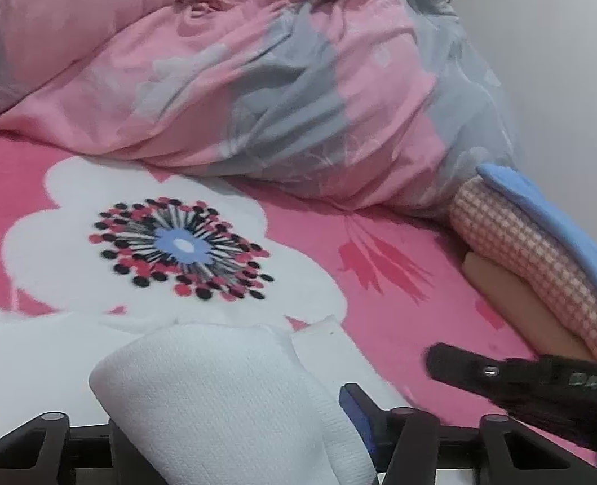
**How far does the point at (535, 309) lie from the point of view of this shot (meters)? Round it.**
0.42 meters

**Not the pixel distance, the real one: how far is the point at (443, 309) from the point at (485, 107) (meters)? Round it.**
0.35 meters

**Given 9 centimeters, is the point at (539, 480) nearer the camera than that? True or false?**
True

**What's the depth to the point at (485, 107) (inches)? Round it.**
22 inches

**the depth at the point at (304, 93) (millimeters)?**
380 millimeters

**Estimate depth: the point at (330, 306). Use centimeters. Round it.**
31 centimeters

